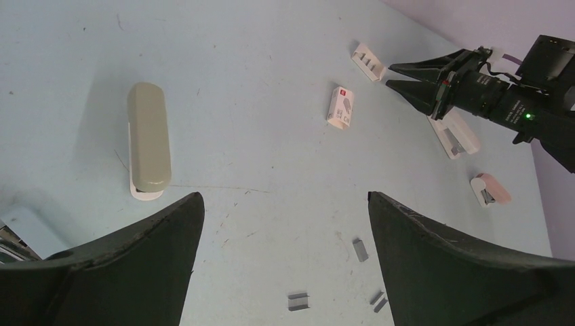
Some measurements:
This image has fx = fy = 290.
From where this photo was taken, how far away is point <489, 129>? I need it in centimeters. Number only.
64.0

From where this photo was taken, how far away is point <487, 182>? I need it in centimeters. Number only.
53.6

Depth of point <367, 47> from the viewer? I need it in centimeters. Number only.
47.7

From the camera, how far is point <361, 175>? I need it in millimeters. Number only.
427

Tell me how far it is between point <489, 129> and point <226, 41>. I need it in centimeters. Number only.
59.4

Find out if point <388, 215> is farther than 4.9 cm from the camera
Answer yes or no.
yes

